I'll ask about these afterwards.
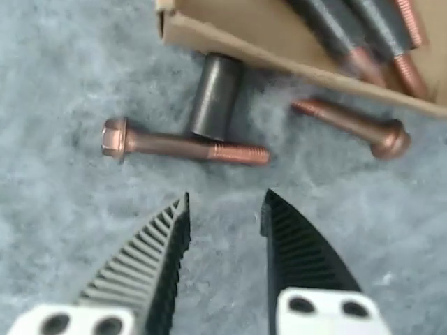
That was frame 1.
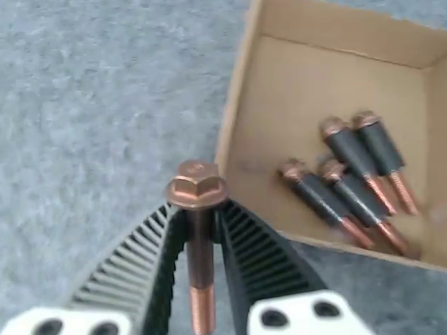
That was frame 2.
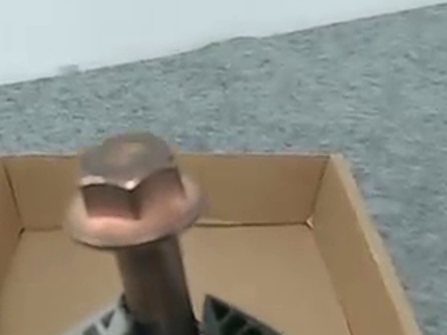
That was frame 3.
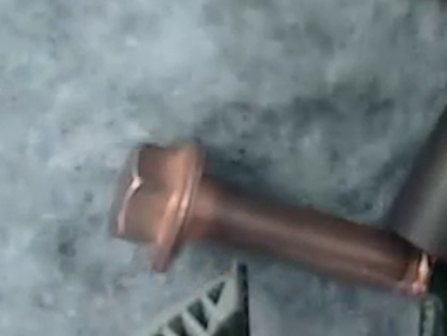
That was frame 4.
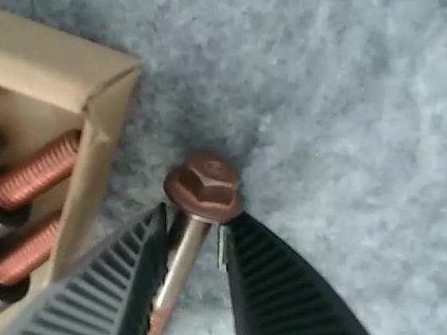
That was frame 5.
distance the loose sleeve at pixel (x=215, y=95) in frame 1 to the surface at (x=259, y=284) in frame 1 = 4 inches
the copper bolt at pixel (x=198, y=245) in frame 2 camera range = 5 inches
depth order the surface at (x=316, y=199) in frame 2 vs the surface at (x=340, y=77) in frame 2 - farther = The surface at (x=340, y=77) in frame 2
